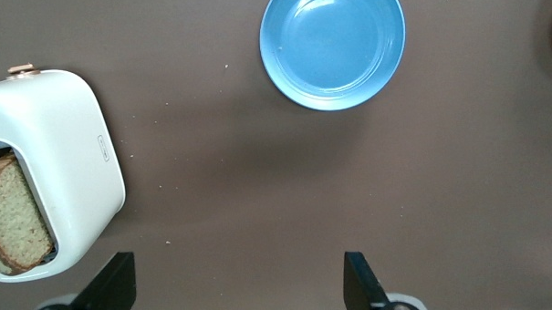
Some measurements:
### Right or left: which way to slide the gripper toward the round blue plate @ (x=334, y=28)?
Right.

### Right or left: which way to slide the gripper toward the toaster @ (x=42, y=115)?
Left.

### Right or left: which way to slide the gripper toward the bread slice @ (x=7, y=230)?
Left.

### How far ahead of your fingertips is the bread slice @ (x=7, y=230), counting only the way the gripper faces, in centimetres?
16.6 centimetres.

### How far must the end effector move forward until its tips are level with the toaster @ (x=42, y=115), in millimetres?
217 millimetres.

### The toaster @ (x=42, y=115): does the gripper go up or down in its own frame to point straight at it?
Up.

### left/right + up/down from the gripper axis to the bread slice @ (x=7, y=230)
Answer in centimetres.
23.4 centimetres left / 5.4 centimetres down.

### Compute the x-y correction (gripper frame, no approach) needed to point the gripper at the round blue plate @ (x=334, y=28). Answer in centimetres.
10.9 centimetres right / 16.6 centimetres up.

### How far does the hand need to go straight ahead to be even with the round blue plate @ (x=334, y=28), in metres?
0.344 metres.

